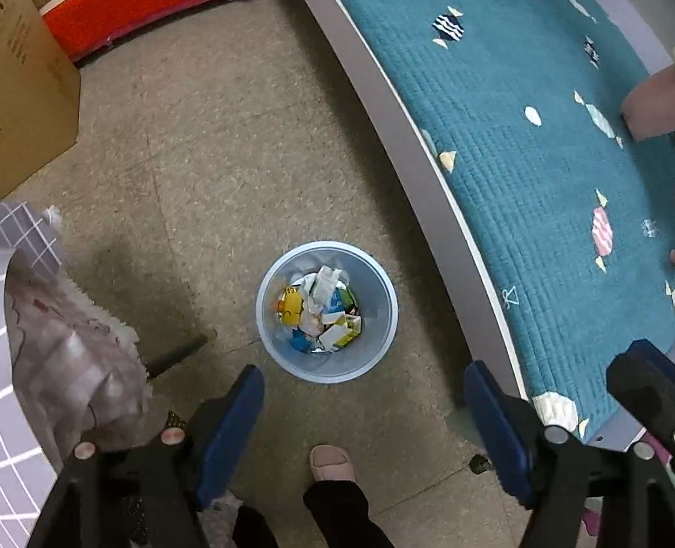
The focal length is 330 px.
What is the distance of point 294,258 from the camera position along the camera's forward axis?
58.6 centimetres

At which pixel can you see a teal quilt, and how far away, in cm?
[549,181], 47.0 cm

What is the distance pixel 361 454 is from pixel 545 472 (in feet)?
2.779

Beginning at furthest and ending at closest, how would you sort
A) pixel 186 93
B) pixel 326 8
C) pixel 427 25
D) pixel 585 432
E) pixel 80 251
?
pixel 186 93 > pixel 80 251 > pixel 326 8 > pixel 427 25 > pixel 585 432

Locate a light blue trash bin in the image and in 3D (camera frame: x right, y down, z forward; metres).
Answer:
(274, 348), at (-0.109, 0.127, 0.550)

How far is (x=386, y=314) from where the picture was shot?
0.601 meters

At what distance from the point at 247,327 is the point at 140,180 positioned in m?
0.525

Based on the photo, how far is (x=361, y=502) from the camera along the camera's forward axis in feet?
2.147

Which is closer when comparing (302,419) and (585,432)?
(585,432)

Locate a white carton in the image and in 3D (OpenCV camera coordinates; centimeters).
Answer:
(326, 282), at (-2.5, 1.9, 76.5)

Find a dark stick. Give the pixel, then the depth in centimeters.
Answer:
(174, 354), 54.9 centimeters

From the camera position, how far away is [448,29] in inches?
19.56

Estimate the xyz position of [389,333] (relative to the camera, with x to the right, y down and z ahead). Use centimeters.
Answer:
(9.0, 10.4, 56.9)

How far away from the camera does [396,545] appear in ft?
2.492

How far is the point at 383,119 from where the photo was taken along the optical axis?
56.2 cm

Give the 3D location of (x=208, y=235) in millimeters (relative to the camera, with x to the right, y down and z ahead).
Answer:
(-336, -99, 809)

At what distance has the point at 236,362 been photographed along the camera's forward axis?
0.779 m

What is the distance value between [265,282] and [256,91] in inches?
26.20

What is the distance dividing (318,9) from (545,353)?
85.2 cm

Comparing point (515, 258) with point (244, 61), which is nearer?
point (515, 258)

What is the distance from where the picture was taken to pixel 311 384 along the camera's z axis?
2.613ft
